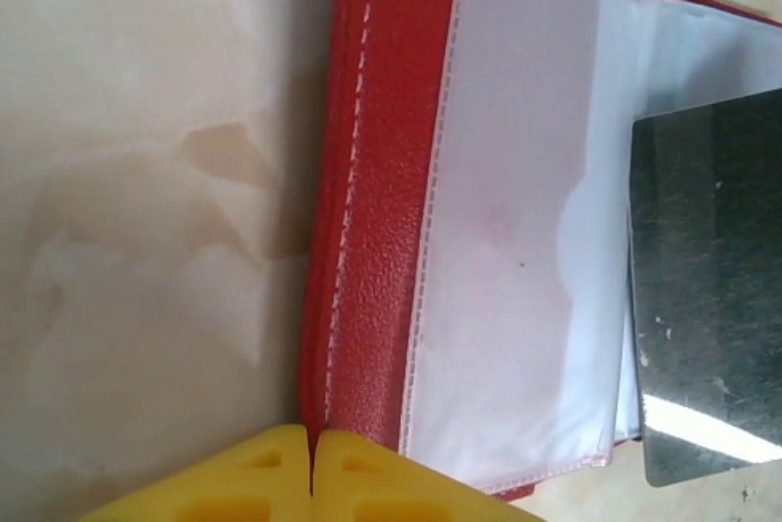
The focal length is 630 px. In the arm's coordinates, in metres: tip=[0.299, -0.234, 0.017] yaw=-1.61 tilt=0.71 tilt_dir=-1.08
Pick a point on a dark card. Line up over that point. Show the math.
Dark card: at (733, 276)
Going straight down, the gripper lands at: (298, 453)
Offset right in the image ≈ 0.087 m
Offset up in the image ≈ 0.022 m
Image right, in the arm's axes = (cos(yaw), sin(yaw)) = (cos(-1.61), sin(-1.61)) = (-0.039, -0.999)
Image up, in the arm's axes = (-sin(yaw), cos(yaw)) = (0.999, -0.039)
Move = offset right · image right + offset up · image up = 0.087 · (-0.039, -0.999) + 0.022 · (0.999, -0.039) = (0.019, -0.088) m
Goal = tip + move = (0.299, -0.234) + (0.019, -0.088) = (0.318, -0.322) m
Length of the move = √(0.019² + (-0.088)²) = 0.090 m
Lined up already (within 0.02 m)? 0.090 ≥ 0.02, so no
